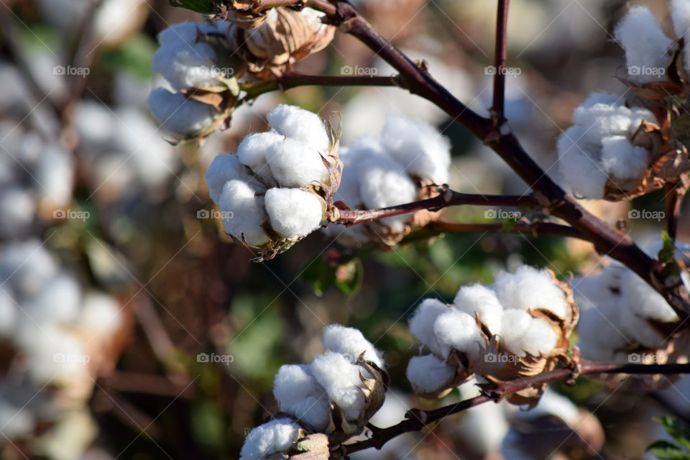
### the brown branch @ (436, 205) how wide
0.6 cm.

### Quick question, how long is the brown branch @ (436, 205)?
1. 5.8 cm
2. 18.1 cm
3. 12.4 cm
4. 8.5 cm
4

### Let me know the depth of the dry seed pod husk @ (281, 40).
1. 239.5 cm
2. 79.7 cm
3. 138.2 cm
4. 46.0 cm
4

